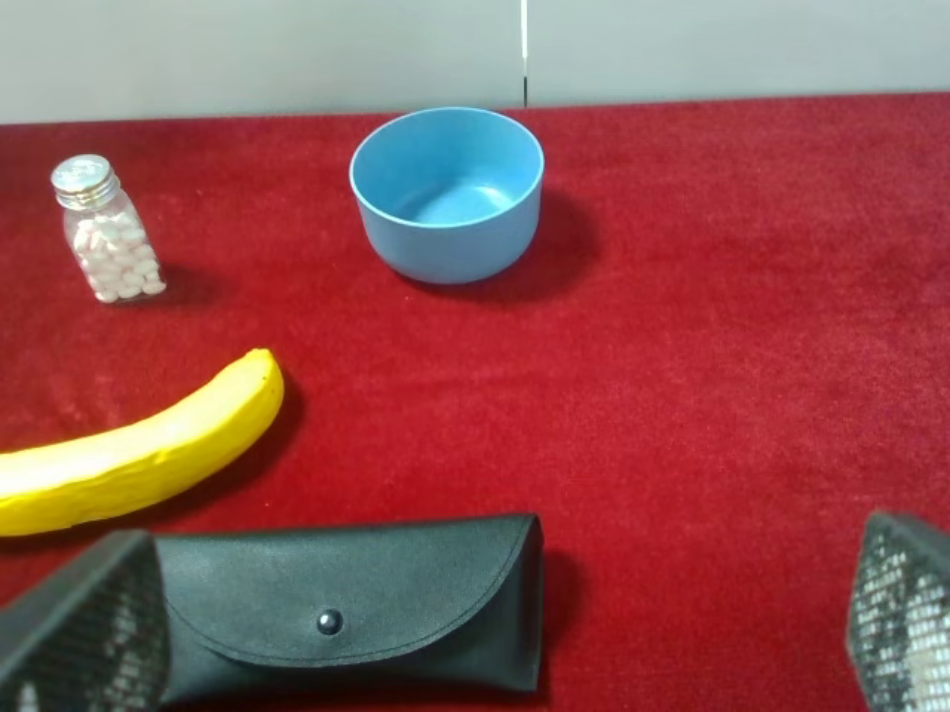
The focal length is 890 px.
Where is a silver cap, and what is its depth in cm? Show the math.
Pixel: (83, 178)
Edge pixels: (56, 191), (113, 172)
Size in the image = sqrt((113 - 56)^2 + (191 - 172)^2) = 60 px
Actual size ≈ 3.1 cm
Depth = focal length * actual size / size in the image = 890 * 3.1 / 60 = 46.0 cm
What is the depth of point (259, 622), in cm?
36.2
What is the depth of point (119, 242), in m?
0.505
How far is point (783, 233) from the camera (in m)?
0.545
